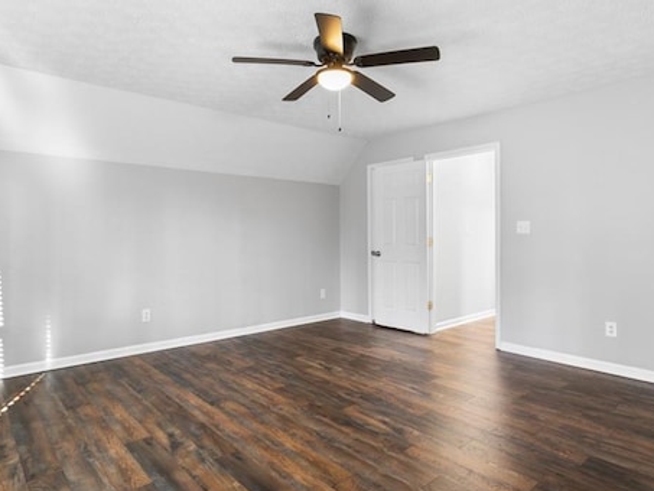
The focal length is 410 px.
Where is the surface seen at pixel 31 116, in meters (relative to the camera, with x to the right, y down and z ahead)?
(-2.51, -1.09, 3.33)

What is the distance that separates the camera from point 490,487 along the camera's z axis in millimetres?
2036

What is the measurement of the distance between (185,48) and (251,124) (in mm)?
1725

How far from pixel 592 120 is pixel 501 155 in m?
0.81

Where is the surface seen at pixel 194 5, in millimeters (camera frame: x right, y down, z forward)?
(-750, -1351, 2251)

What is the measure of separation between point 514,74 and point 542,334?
96.0 inches

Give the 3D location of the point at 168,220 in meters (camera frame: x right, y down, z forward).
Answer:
(-1.76, -0.28, 4.46)

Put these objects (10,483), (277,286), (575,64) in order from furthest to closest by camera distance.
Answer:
(277,286), (575,64), (10,483)

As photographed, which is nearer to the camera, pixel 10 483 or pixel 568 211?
pixel 10 483

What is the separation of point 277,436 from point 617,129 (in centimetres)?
372

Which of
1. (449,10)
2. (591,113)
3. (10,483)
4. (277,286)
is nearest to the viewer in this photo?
(10,483)

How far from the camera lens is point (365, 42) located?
9.01ft

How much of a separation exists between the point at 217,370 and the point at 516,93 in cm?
370

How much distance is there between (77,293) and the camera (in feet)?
12.7

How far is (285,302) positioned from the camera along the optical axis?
5.53 m

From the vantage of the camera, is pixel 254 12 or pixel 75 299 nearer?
pixel 254 12

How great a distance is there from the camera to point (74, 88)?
3302 mm

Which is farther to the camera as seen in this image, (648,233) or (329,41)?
(648,233)

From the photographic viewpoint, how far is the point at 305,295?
18.9ft

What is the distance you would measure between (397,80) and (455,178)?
2411 mm

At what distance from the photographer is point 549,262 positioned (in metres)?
4.10

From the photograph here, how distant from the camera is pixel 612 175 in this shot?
3716 millimetres

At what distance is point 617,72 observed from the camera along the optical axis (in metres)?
3.42
